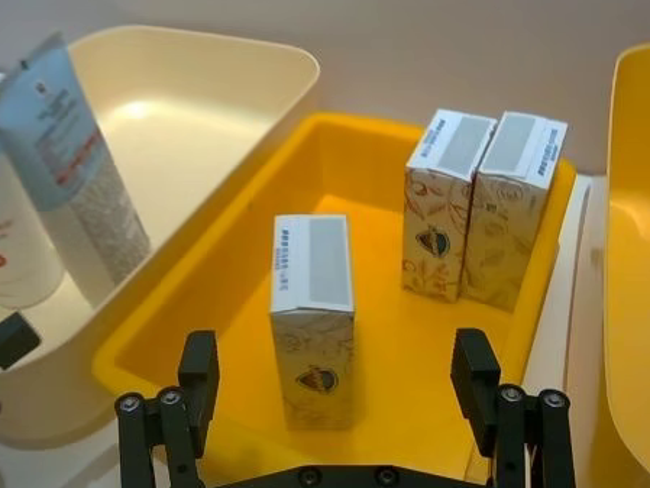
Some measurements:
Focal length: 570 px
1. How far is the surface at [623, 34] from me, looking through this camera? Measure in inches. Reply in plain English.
From where the picture was taken, the surface at [623, 34] is about 14.8in away.
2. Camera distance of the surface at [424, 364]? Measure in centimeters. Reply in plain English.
In this image, the depth of the surface at [424, 364] is roughly 32.9cm.
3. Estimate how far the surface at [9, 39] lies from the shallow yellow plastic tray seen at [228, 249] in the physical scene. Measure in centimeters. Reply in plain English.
The straight-line distance between the shallow yellow plastic tray seen at [228, 249] and the surface at [9, 39] is 47.9cm.
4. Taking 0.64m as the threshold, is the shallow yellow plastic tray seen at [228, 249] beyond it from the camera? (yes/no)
No.
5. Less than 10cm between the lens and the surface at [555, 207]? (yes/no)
No.
